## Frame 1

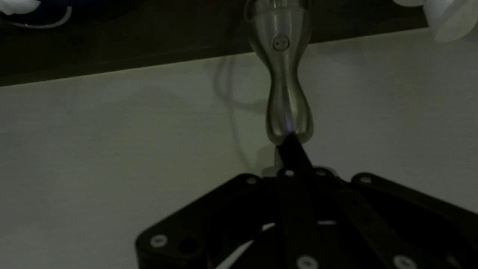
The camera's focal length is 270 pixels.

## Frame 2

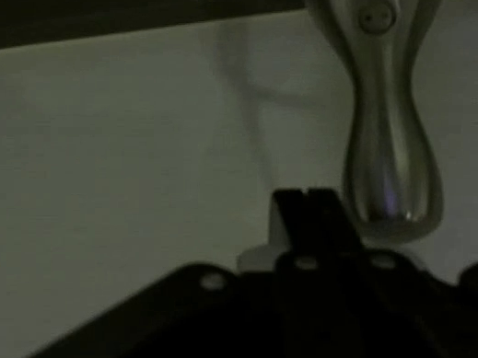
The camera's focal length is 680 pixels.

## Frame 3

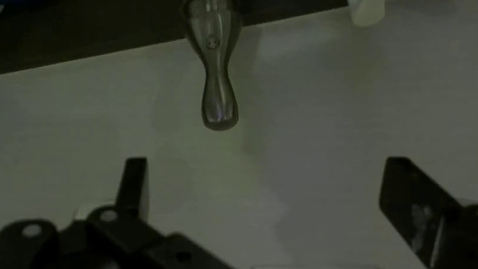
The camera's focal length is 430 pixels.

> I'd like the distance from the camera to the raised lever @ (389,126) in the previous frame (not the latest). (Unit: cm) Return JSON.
{"answer_cm": 19.7}
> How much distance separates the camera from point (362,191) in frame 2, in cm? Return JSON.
{"answer_cm": 18.9}
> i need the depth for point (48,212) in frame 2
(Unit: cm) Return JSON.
{"answer_cm": 36.1}
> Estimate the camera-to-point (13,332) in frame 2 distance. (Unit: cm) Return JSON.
{"answer_cm": 34.9}
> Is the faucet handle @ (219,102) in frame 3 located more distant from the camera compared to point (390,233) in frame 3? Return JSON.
{"answer": false}
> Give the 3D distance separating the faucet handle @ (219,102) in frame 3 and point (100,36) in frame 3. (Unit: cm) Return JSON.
{"answer_cm": 23.4}
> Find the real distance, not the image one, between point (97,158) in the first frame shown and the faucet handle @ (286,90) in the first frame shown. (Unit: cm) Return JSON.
{"answer_cm": 25.9}
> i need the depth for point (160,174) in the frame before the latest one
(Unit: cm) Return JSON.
{"answer_cm": 35.3}
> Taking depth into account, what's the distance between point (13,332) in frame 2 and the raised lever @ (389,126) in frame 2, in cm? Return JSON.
{"answer_cm": 24.2}
